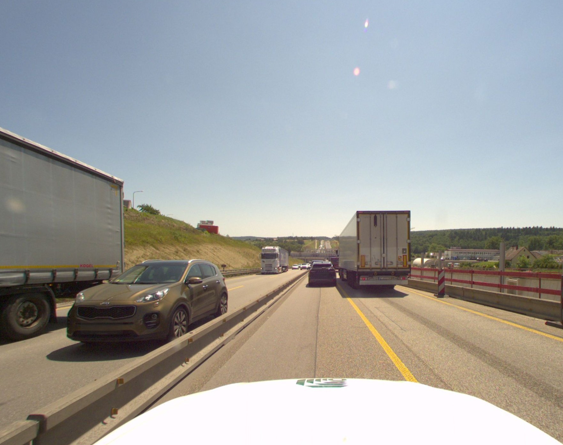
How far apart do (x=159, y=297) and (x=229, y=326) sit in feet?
4.72

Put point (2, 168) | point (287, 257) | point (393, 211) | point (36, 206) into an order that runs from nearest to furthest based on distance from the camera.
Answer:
point (2, 168), point (36, 206), point (393, 211), point (287, 257)

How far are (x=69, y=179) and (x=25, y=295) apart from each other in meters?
2.76

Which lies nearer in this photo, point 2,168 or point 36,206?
point 2,168

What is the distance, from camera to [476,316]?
25.0ft

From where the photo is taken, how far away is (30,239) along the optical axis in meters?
6.89

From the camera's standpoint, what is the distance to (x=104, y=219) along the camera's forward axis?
30.2 feet

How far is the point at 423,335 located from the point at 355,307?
3979mm

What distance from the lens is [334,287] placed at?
58.4 feet

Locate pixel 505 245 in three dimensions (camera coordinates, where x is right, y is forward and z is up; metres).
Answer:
(13.64, 17.30, -1.34)

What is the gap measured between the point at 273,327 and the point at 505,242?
17305 millimetres

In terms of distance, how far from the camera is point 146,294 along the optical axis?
594 cm

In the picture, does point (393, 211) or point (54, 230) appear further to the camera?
point (393, 211)

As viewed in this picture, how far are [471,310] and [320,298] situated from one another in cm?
581

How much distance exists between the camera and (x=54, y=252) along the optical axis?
24.5ft

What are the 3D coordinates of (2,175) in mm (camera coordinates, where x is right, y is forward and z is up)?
(-5117, 6557, 804)

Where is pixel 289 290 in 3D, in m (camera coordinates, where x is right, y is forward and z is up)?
(0.48, 16.41, -3.65)

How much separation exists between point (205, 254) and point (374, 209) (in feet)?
124

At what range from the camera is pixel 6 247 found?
21.1 ft

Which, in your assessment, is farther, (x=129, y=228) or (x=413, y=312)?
(x=129, y=228)

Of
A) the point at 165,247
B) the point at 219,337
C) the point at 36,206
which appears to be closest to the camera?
the point at 219,337

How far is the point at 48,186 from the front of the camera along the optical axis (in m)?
7.53

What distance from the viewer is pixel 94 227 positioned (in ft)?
28.9
